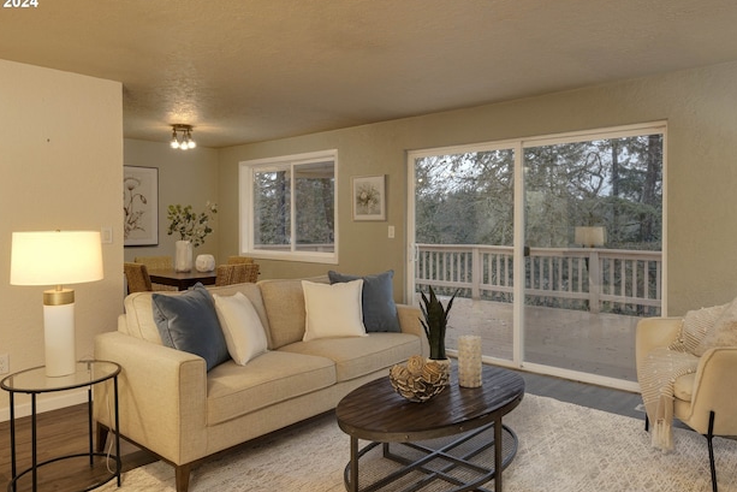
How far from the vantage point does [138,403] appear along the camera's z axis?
2665mm

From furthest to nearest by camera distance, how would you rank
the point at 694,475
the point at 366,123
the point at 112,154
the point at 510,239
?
the point at 366,123, the point at 510,239, the point at 112,154, the point at 694,475

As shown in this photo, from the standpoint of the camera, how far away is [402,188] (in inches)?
213

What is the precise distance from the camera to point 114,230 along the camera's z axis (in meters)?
4.00

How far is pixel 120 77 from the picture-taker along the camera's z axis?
389 centimetres

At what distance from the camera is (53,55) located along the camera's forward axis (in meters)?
3.39

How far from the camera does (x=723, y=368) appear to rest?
99.6 inches

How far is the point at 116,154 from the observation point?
4.03 meters

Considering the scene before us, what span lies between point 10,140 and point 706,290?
4778 mm

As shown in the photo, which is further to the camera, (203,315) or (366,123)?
(366,123)

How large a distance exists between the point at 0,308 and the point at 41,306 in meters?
0.24

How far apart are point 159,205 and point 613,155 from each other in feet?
17.7

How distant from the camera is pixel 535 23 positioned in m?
2.84

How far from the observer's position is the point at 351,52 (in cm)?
331

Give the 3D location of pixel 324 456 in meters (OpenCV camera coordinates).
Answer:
(-0.24, 1.15, 2.92)

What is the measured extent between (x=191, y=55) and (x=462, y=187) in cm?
273

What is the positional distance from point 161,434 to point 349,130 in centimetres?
405

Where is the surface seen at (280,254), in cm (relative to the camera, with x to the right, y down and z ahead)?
(-112, 11, 683)

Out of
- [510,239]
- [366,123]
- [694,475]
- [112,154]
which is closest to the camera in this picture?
[694,475]

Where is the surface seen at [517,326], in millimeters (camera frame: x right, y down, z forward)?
(1309, 707, 4709)

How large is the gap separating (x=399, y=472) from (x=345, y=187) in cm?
384

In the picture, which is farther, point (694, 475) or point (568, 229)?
point (568, 229)
